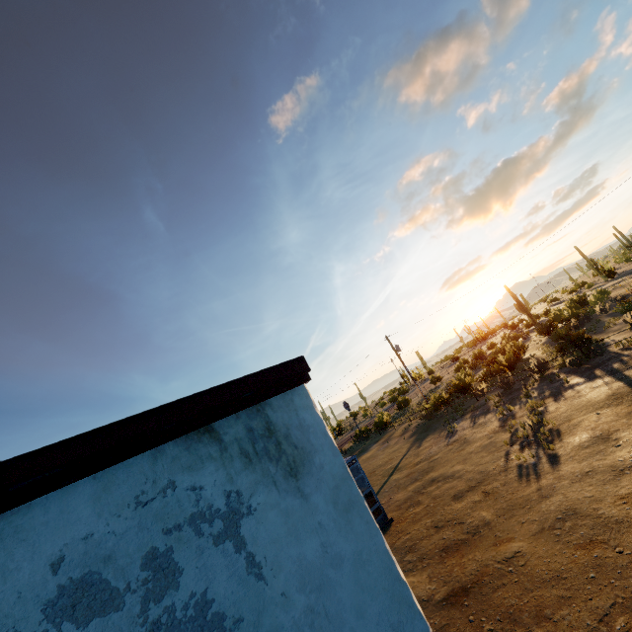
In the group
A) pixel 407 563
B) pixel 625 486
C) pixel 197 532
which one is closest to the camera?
pixel 197 532

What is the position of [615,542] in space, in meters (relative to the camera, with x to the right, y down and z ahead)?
(5.55, 4.20, 5.85)

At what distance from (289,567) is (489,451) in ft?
46.6

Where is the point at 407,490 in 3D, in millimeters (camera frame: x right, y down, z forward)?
(4187, 7989, 14484)

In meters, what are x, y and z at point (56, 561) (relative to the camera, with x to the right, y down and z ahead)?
(-1.46, 1.38, 1.78)

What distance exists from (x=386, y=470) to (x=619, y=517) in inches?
565

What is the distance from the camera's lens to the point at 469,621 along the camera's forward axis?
5.96 m

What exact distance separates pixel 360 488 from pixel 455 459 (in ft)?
18.2

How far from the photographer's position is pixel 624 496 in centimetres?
686

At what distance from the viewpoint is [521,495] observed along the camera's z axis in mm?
9125

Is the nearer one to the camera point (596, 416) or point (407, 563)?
point (407, 563)

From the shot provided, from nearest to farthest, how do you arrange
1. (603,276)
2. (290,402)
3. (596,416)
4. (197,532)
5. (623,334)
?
(197,532)
(290,402)
(596,416)
(623,334)
(603,276)

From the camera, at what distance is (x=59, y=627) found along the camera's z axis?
1667 millimetres

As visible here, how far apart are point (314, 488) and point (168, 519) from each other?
1.14 meters

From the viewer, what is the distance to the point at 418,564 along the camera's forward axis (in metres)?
8.62

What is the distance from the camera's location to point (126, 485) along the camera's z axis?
2.11 m

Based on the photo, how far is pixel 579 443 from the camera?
10.1 m

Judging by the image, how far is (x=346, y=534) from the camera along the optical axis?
8.57 ft

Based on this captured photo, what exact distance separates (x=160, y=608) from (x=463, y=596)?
24.5 feet

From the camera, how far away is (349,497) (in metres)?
2.79

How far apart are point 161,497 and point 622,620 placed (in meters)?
6.73

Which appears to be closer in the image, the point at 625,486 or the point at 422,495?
the point at 625,486
